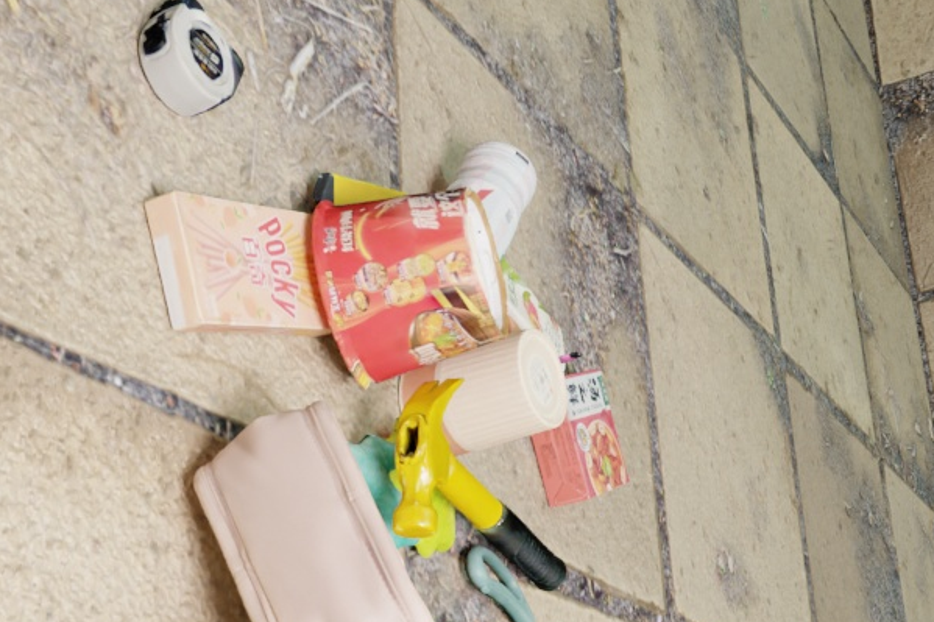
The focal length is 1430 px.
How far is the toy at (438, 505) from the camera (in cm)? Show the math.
Endpoints: (390, 469), (450, 551)
Actual size ≈ 7.5 cm
Size in the image = √((450 − 390)² + (551 − 469)²) = 102 px
Distance from the camera = focal length × actual size / size in the image = 1430 × 7.5 / 102 = 105.1 cm
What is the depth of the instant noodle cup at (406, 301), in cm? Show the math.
Endpoints: (403, 195), (401, 375)
Actual size ≈ 12.7 cm
Size in the image = √((403 − 401)² + (375 − 195)²) = 180 px
Distance from the camera = focal length × actual size / size in the image = 1430 × 12.7 / 180 = 100.9 cm
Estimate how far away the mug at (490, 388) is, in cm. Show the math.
Endpoints: (402, 402), (558, 349)
Actual size ≈ 12.7 cm
Size in the image = √((558 − 402)² + (402 − 349)²) = 165 px
Distance from the camera = focal length × actual size / size in the image = 1430 × 12.7 / 165 = 110.1 cm
